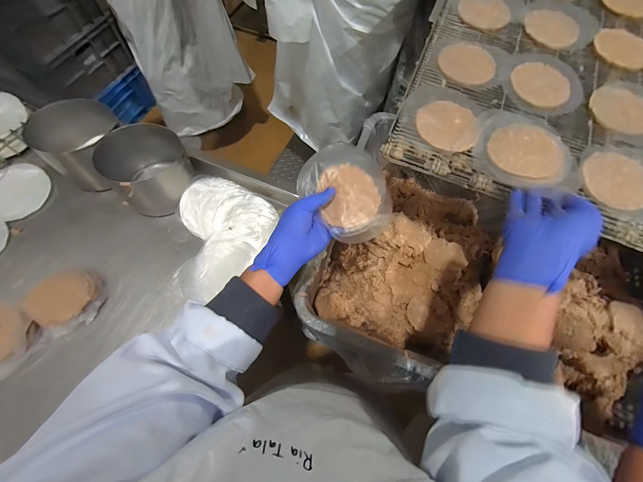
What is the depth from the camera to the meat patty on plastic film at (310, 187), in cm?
38.0
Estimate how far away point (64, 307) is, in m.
0.441
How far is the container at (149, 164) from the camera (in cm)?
52.3
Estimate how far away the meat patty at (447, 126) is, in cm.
39.0
